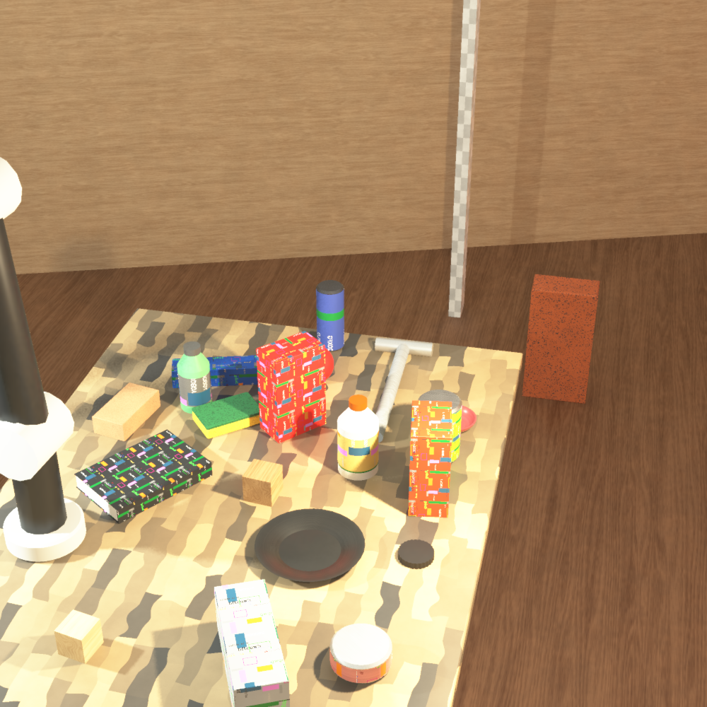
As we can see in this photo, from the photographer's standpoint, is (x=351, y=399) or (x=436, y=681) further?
(x=351, y=399)

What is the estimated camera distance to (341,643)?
1653mm

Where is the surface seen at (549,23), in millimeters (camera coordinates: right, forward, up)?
(693, 4280, 1164)

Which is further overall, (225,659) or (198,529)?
(198,529)

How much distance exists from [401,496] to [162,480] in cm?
38.8

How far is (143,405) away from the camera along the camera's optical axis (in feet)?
7.013

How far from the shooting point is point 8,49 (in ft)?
13.398

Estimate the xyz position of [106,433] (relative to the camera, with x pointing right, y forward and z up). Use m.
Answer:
(-0.431, 2.113, -0.139)

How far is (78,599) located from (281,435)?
477 mm

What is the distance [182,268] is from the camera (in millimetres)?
4566

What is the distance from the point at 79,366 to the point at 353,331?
0.928 meters

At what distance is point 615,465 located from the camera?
3530 millimetres

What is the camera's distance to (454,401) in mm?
2015

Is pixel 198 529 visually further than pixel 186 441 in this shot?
No

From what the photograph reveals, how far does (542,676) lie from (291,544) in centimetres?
120.3

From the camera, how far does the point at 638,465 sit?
3530 millimetres

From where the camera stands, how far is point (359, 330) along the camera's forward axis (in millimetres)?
4179
